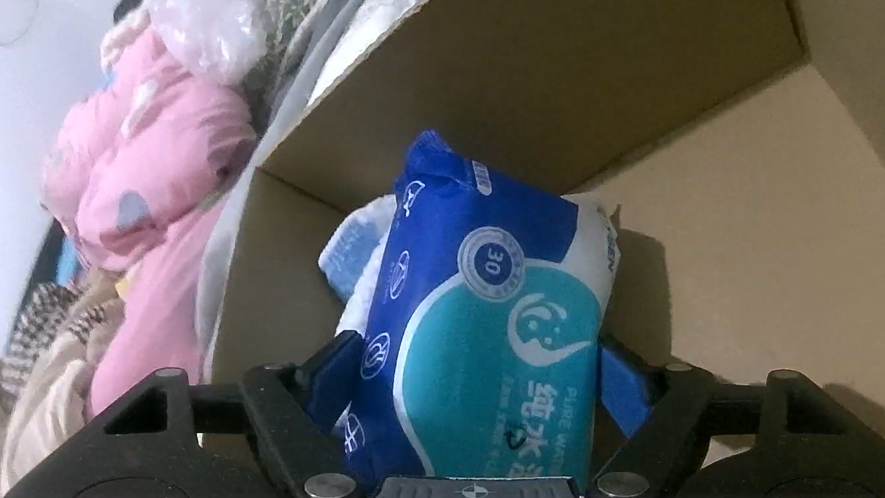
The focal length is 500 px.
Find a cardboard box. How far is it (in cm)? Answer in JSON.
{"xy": [752, 37], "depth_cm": 14.8}
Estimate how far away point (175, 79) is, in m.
0.496
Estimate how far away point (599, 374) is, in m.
0.125
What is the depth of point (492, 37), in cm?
15.1
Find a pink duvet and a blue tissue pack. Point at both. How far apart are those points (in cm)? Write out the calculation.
Pink duvet: at (140, 162), depth ≈ 42.3 cm
Blue tissue pack: at (477, 376), depth ≈ 11.8 cm
Offset in the image plane ≈ 36.3 cm
Depth offset = 42.3 − 11.8 = 30.5 cm
Distance = √(offset in the image plane² + depth offset²) = √(36.3² + 30.5²) = 47.4 cm
